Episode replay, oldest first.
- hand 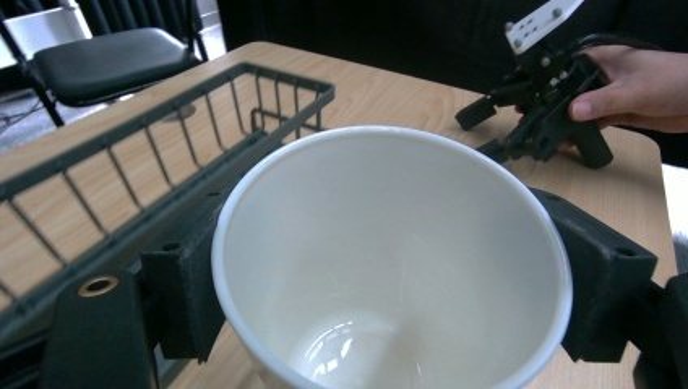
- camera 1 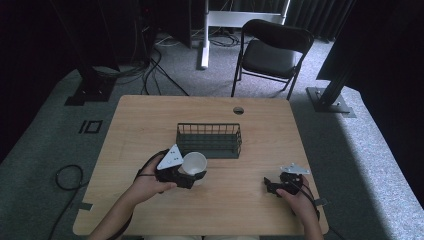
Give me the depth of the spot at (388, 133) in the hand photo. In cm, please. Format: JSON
{"result_cm": 9.4}

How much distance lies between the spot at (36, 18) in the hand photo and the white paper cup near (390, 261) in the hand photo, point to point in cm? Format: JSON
{"result_cm": 197.4}

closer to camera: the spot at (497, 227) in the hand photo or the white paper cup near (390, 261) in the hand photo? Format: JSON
{"result": "spot at (497, 227) in the hand photo"}

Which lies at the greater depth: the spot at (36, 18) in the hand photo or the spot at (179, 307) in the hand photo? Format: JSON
{"result": "spot at (36, 18) in the hand photo"}

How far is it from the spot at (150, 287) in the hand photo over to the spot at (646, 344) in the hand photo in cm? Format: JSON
{"result_cm": 9.4}

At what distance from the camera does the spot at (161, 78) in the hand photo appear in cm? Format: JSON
{"result_cm": 97.1}

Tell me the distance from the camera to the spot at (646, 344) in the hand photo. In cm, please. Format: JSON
{"result_cm": 6.5}

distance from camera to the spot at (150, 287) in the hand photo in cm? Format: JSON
{"result_cm": 6.8}

